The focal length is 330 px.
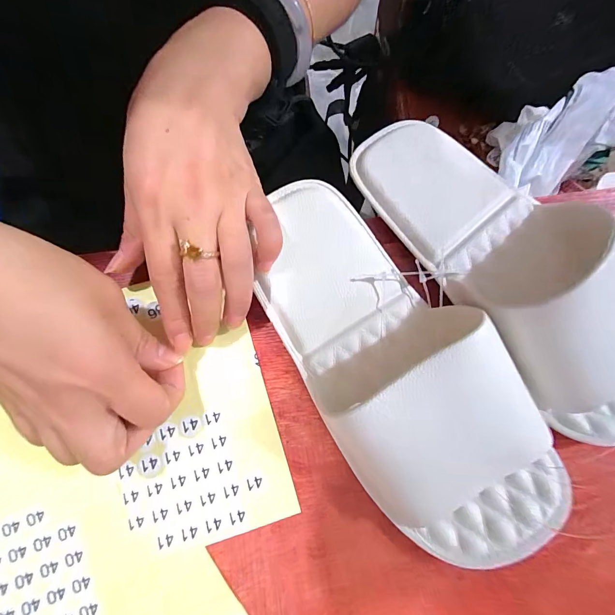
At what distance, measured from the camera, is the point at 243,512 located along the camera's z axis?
0.189 meters

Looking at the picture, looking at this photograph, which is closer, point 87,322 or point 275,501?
point 87,322

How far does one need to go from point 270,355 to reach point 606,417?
197 mm

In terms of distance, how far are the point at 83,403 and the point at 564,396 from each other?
0.235 metres

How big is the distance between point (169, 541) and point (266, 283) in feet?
0.510

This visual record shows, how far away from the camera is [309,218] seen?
0.202 metres

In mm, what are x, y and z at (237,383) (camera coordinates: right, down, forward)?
(-43, 46, 202)

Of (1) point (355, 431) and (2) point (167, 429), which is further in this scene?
(2) point (167, 429)

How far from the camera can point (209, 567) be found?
18.6cm

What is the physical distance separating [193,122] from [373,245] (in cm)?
12.0

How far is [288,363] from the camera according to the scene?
0.672 ft

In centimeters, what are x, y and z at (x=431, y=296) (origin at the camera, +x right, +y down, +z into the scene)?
(7.3, -0.7, 19.4)

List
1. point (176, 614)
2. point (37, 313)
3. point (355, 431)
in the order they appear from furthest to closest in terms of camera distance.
1. point (176, 614)
2. point (355, 431)
3. point (37, 313)

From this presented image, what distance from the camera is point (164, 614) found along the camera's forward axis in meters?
0.182

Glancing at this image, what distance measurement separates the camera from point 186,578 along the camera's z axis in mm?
185

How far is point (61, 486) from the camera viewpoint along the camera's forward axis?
0.191 m

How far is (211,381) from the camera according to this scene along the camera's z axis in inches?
7.97

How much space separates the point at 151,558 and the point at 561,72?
1.800ft

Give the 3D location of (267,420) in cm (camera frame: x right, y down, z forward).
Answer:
(-2.4, 6.7, 19.8)

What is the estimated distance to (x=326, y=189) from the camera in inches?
8.13

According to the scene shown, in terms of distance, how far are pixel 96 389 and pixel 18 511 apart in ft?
0.383

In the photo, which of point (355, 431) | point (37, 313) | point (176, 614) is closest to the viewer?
point (37, 313)
